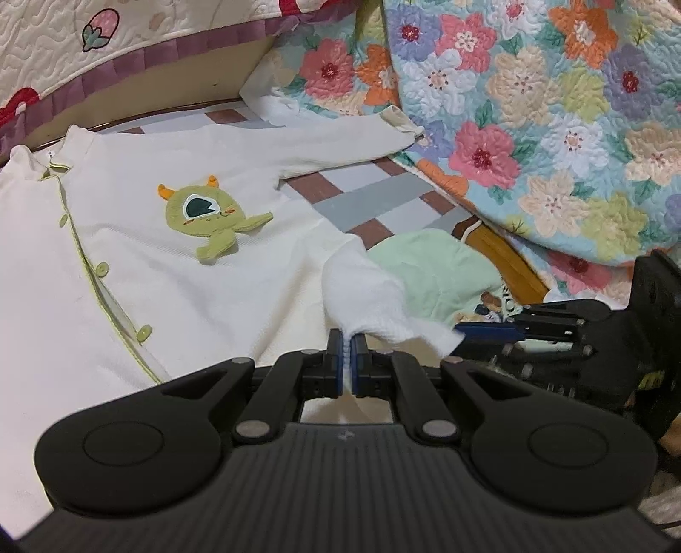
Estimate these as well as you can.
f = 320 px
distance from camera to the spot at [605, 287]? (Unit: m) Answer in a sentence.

Its depth is about 0.472 m.

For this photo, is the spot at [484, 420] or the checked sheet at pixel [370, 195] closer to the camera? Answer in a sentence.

The spot at [484, 420] is in front.

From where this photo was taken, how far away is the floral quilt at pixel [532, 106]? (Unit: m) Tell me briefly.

About 0.501 m from the camera.

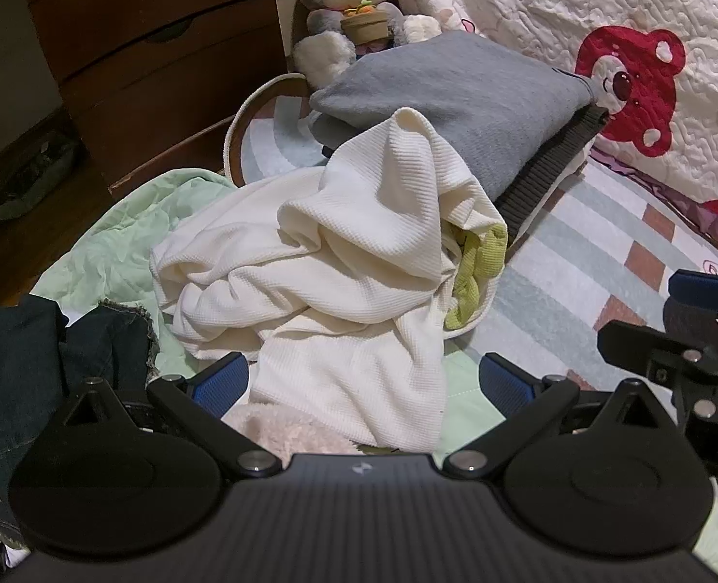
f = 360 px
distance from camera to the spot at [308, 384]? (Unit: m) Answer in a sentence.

Its depth is about 0.262 m.

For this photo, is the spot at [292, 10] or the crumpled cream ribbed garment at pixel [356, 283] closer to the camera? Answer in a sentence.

The crumpled cream ribbed garment at pixel [356, 283] is in front.

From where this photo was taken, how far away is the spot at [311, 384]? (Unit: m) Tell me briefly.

About 0.263 m from the camera.

